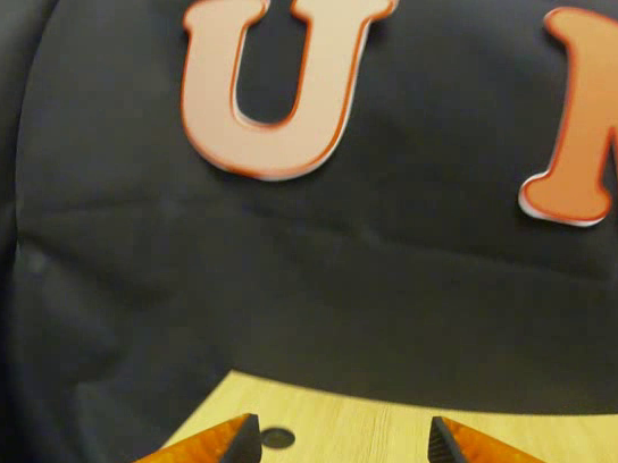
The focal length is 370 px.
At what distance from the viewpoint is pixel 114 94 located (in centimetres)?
42.7

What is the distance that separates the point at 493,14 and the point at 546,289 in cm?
39.8

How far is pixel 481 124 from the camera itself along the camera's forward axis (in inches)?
14.02

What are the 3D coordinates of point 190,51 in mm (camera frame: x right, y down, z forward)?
(-157, -264, 396)

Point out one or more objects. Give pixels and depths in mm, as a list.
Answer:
- table (362,456): 372 mm
- black cloth wall (419,286): 433 mm

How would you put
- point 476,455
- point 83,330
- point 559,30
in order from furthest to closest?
point 83,330
point 559,30
point 476,455

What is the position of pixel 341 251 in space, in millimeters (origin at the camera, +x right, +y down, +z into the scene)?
(39, 27, 440)

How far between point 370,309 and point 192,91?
1.289 ft

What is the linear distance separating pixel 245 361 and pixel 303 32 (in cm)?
52.3

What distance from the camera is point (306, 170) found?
41.7 cm

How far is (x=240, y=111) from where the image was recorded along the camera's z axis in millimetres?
412

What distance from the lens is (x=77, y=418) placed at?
20.03 inches

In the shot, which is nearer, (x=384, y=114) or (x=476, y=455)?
(x=476, y=455)

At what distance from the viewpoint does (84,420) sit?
20.22 inches

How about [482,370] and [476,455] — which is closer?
[476,455]

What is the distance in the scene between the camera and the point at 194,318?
0.51 m

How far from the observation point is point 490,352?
17.17 inches

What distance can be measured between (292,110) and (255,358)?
39.8cm
